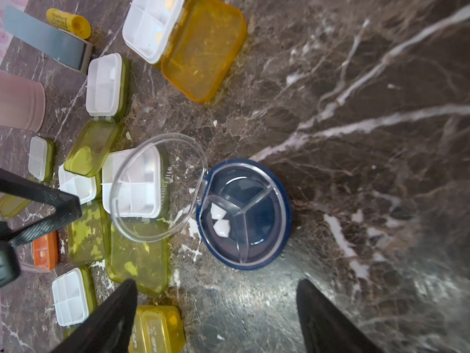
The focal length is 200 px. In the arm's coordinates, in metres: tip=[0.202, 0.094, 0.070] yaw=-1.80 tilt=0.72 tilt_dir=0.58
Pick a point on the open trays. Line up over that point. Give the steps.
Open trays: pixel (103, 85)
Spot straight below the gripper: (253, 257)
Offset right in the picture ≈ -0.186 m
Offset up in the picture ≈ 0.152 m
Picture right, in the arm's axes = (cos(yaw), sin(yaw)) = (cos(-1.80), sin(-1.80)) = (-0.227, -0.974)
Picture up, in the arm's axes = (-sin(yaw), cos(yaw)) = (0.974, -0.227)
Move = offset right × picture right + offset up × picture up = -0.186 × (-0.227, -0.974) + 0.152 × (0.974, -0.227) = (0.190, 0.147) m
Goal = tip + move = (0.202, 0.094) + (0.190, 0.147) = (0.392, 0.241) m
Length of the move = √(0.190² + 0.147²) = 0.240 m
Lined up already (within 0.02 m)? 0.240 ≥ 0.02, so no
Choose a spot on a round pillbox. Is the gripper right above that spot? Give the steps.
Round pillbox: pixel (252, 220)
Spot straight below the gripper: (253, 257)
Offset right in the picture ≈ -0.003 m
Offset up in the picture ≈ 0.022 m
Picture right, in the arm's axes = (cos(yaw), sin(yaw)) = (cos(-1.80), sin(-1.80)) = (-0.227, -0.974)
Picture up, in the arm's axes = (-sin(yaw), cos(yaw)) = (0.974, -0.227)
Move = offset right × picture right + offset up × picture up = -0.003 × (-0.227, -0.974) + 0.022 × (0.974, -0.227) = (0.022, -0.002) m
Goal = tip + move = (0.202, 0.094) + (0.022, -0.002) = (0.224, 0.092) m
Length of the move = √(0.022² + (-0.002)²) = 0.022 m
Lined up (within 0.02 m)? 0.022 ≥ 0.02, so no
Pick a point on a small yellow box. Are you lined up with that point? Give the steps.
Small yellow box: pixel (157, 330)
Spot straight below the gripper: (253, 257)
Offset right in the picture ≈ -0.085 m
Offset up in the picture ≈ -0.075 m
Picture right, in the arm's axes = (cos(yaw), sin(yaw)) = (cos(-1.80), sin(-1.80)) = (-0.227, -0.974)
Picture up, in the arm's axes = (-sin(yaw), cos(yaw)) = (0.974, -0.227)
Move = offset right × picture right + offset up × picture up = -0.085 × (-0.227, -0.974) + (-0.075) × (0.974, -0.227) = (-0.054, 0.100) m
Goal = tip + move = (0.202, 0.094) + (-0.054, 0.100) = (0.148, 0.194) m
Length of the move = √((-0.054)² + 0.100²) = 0.114 m
Lined up (within 0.02 m)? 0.114 ≥ 0.02, so no
